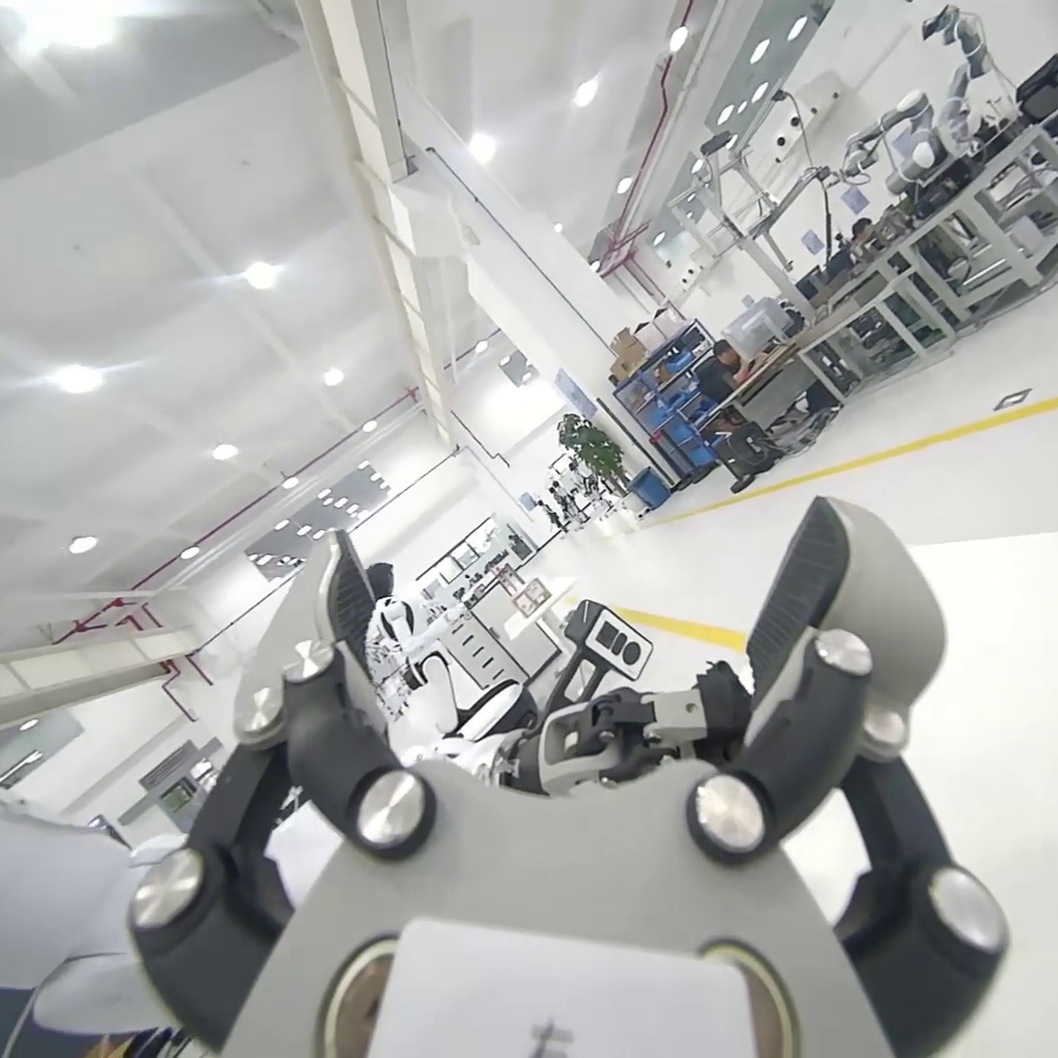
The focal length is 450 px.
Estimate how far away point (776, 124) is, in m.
5.423
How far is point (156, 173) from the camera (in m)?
3.601
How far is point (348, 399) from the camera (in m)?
7.201
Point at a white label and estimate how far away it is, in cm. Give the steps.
Pixel: (464, 990)
Endpoints: (387, 988), (745, 988)
Span in pixels = 745 - 387 = 358 px
Actual span ≈ 3.4 cm
Depth = focal length × actual span / span in pixels = 450 × 3.4 / 358 = 4.3 cm
